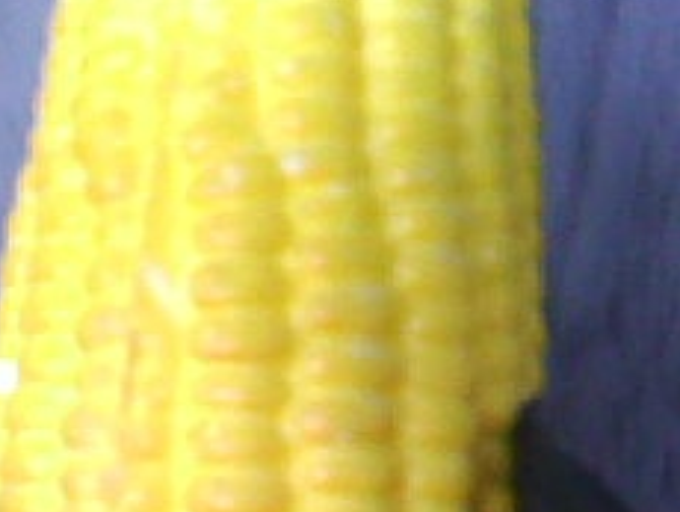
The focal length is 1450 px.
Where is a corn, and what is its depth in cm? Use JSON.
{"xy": [264, 356], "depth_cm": 9.5}
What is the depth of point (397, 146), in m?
0.106
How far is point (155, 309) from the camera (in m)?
0.099
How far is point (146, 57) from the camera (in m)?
0.111
